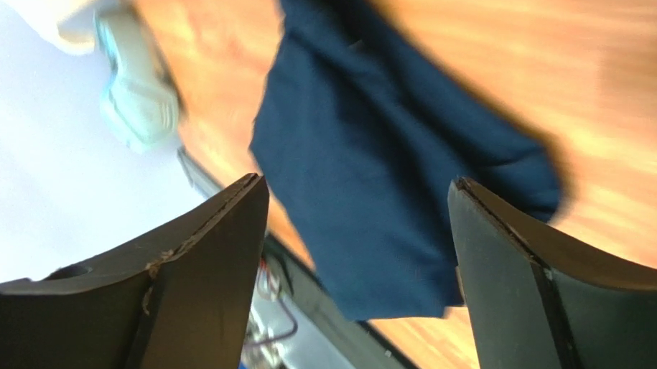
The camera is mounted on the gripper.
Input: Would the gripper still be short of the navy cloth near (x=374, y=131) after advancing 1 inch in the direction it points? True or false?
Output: true
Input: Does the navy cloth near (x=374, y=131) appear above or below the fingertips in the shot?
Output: above
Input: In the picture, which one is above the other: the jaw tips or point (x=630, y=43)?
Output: point (x=630, y=43)
